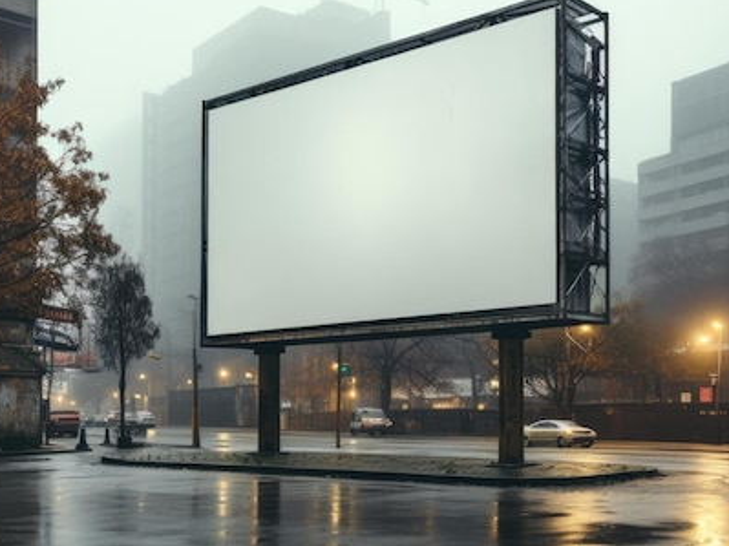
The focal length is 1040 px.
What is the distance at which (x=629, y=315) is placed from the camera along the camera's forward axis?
66477mm

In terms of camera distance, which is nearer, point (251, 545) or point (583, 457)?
point (251, 545)

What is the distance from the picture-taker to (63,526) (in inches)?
621

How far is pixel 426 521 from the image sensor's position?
655 inches

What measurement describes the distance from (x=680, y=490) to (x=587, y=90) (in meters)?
11.4

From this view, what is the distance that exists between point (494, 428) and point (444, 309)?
46.6 m

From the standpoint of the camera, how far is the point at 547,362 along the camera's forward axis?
213ft

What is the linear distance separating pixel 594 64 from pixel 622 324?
39249 mm

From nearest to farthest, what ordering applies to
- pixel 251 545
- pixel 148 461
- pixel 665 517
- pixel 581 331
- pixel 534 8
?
pixel 251 545 → pixel 665 517 → pixel 534 8 → pixel 148 461 → pixel 581 331

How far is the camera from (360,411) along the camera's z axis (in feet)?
232

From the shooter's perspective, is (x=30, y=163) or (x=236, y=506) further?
(x=30, y=163)

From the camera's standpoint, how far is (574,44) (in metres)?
28.2

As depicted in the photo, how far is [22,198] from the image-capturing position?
3990cm

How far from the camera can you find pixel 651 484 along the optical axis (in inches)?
965

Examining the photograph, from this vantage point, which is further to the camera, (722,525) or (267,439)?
(267,439)

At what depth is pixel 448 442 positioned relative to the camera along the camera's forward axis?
5746 centimetres

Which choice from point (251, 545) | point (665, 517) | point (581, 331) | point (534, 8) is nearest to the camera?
point (251, 545)

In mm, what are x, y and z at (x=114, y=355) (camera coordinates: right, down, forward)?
(-12956, 4253, 54597)

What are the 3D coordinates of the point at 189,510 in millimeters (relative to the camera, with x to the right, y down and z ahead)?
(-3063, 4153, 18435)

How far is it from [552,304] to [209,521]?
13304mm

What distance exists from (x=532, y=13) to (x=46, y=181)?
21833 mm

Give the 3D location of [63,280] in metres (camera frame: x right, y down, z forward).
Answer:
(-11.75, 0.28, 41.10)

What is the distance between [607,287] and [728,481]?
6.29 meters
